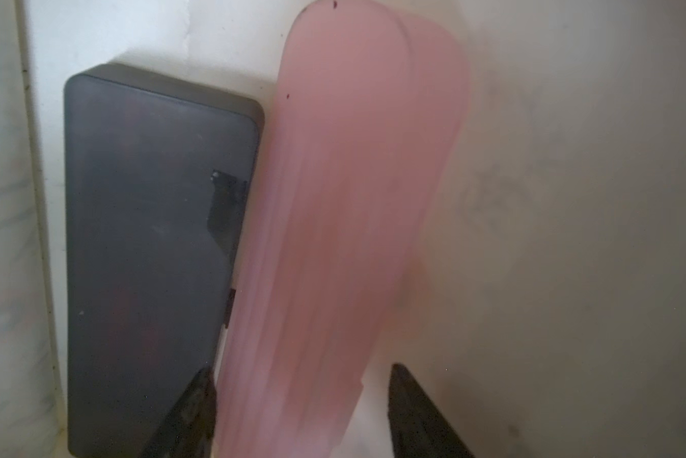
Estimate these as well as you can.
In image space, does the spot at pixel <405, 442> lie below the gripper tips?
Yes.
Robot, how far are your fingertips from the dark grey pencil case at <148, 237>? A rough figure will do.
Approx. 7 centimetres.
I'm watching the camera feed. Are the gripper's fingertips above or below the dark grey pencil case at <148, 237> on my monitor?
Below.
